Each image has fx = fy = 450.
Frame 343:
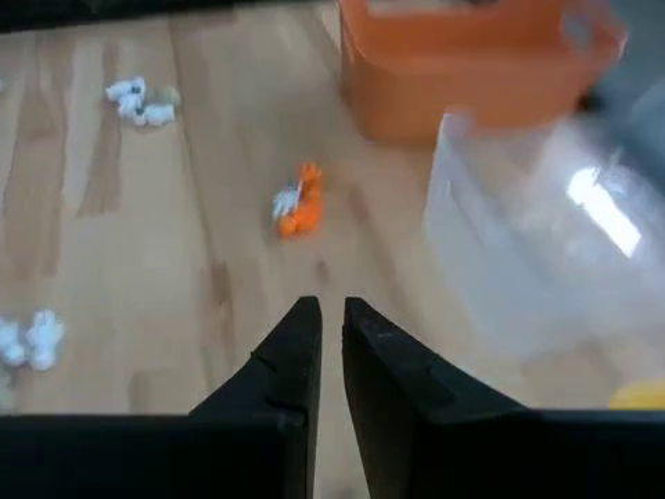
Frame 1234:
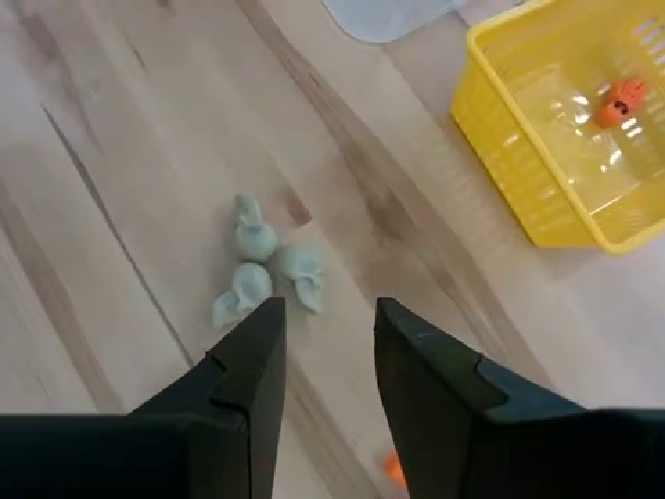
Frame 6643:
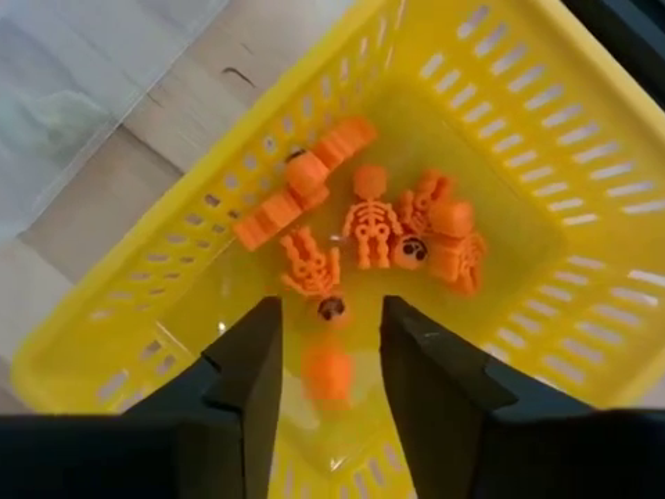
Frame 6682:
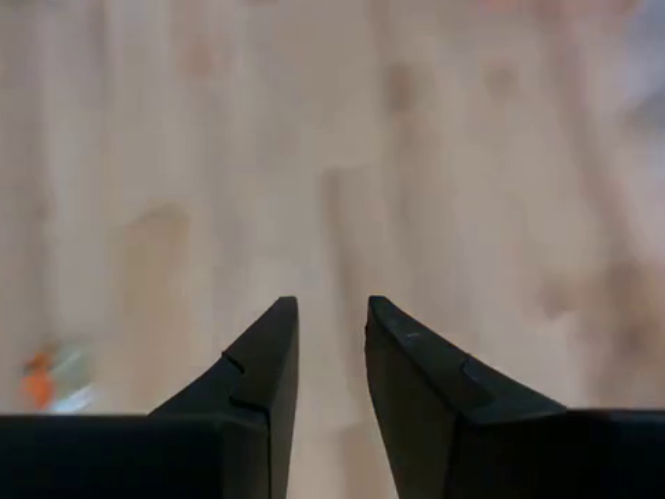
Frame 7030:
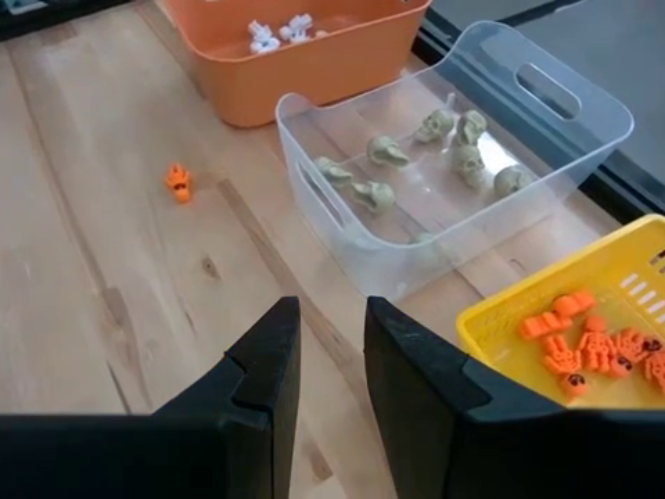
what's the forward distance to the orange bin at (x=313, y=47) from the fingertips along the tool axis 26.7cm.
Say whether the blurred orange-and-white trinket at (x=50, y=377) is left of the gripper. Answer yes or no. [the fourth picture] Yes.
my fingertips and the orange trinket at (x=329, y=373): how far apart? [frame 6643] The gap is 5.1cm.
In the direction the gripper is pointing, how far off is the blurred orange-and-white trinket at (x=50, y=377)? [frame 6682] About 12.4cm, forward only.
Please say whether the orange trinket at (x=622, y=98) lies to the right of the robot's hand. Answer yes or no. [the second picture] Yes.
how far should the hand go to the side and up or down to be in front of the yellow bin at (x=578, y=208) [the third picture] Just 8.1cm to the right and 1.6cm up.
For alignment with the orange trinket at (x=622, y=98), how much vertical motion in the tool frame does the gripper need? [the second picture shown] 4.6cm up relative to the gripper axis.
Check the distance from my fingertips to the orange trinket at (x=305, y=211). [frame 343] About 21.5cm.
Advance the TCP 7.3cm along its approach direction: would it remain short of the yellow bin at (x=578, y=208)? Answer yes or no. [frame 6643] No.
